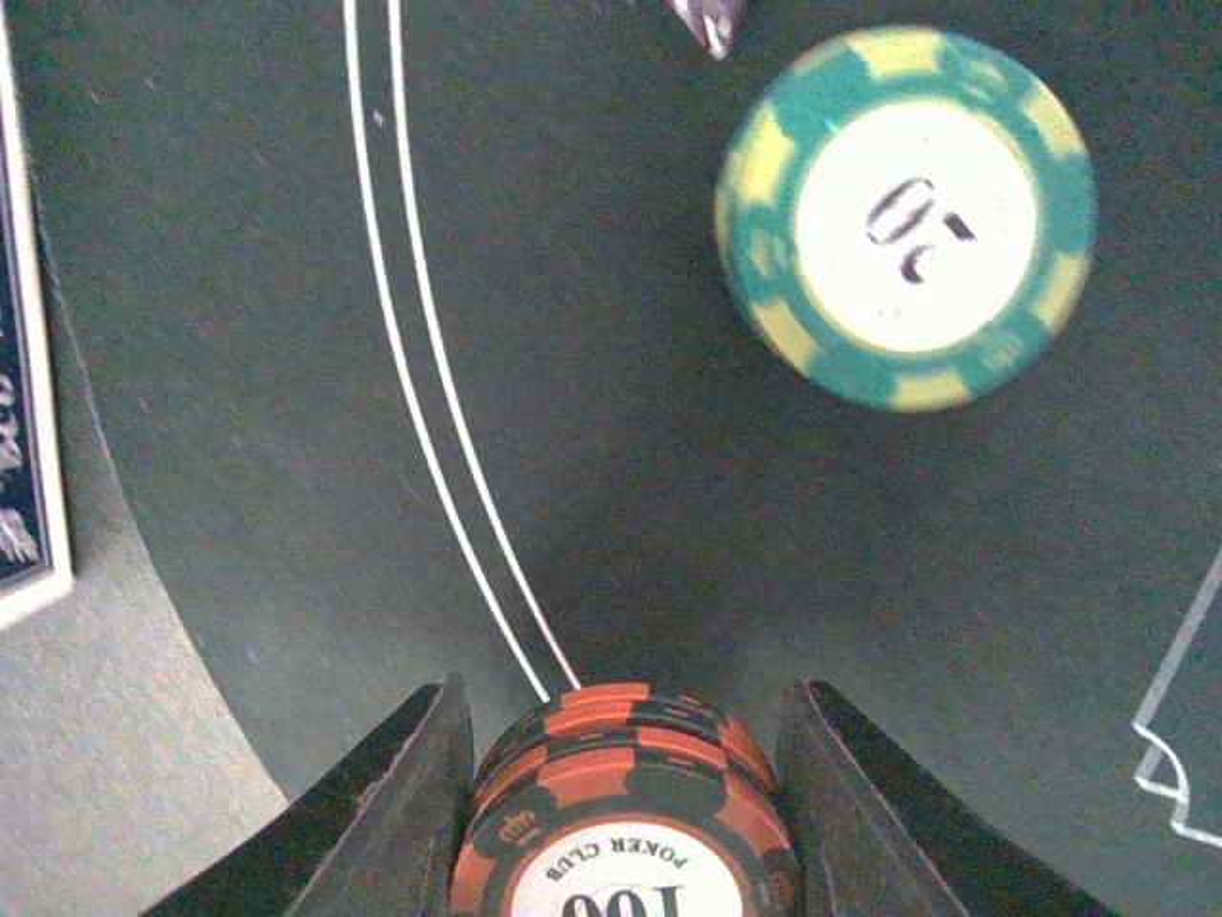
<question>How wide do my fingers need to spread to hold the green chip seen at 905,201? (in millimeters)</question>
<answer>~43 mm</answer>
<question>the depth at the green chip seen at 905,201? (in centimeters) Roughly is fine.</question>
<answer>~8 cm</answer>
